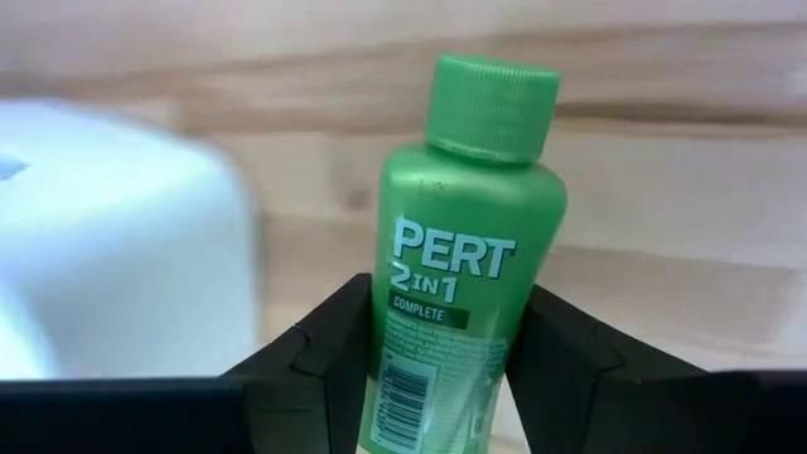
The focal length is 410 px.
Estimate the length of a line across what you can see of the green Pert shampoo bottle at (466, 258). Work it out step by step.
True span ~ 3.1 cm
Edges: (377, 251), (538, 265)
Span in pixels = sqrt((538 - 377)**2 + (265 - 251)**2) = 162 px
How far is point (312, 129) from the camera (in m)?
0.136
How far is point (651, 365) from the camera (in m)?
0.061
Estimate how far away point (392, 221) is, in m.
0.076
